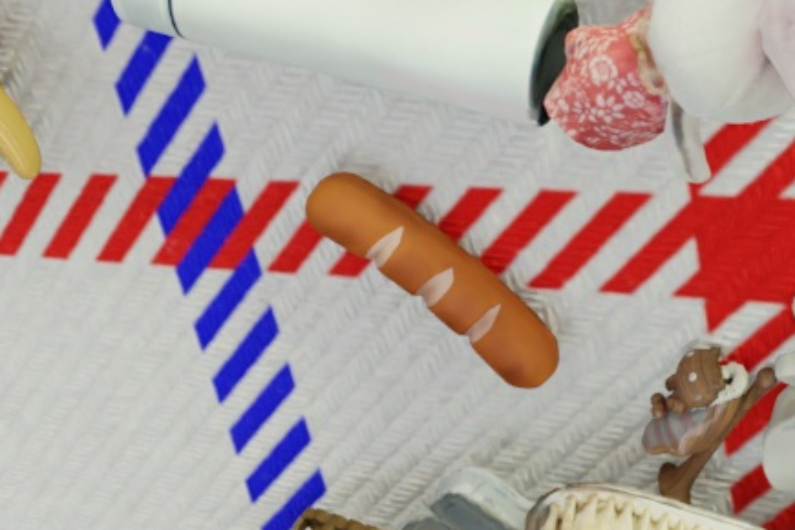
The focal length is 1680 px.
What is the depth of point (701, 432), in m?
0.88
